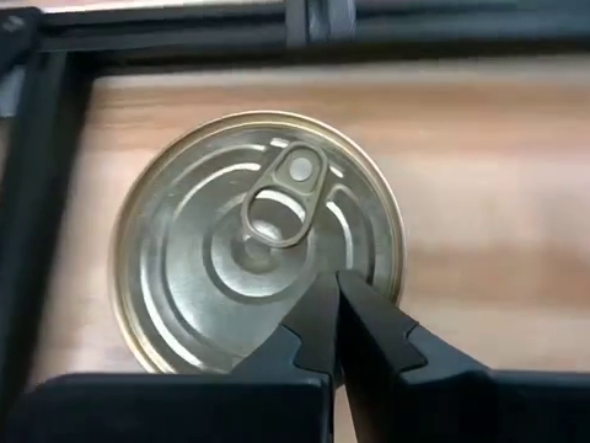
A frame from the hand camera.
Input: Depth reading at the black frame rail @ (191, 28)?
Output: approximately 152 millimetres
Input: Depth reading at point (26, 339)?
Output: approximately 148 millimetres
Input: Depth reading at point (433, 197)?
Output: approximately 129 millimetres
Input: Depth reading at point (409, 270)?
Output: approximately 126 millimetres
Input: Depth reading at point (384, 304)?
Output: approximately 84 millimetres
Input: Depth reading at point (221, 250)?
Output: approximately 132 millimetres
